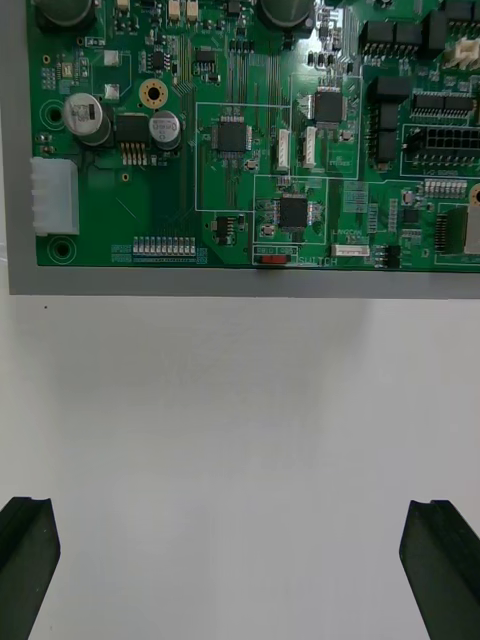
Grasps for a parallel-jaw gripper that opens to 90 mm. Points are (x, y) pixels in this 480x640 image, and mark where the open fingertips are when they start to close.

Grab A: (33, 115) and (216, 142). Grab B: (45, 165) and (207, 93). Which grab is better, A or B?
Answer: A

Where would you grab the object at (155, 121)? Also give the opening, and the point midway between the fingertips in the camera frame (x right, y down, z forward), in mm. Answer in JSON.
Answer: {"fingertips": [[35, 118], [214, 139]], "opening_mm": 59, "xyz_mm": [-36, -64, 129]}

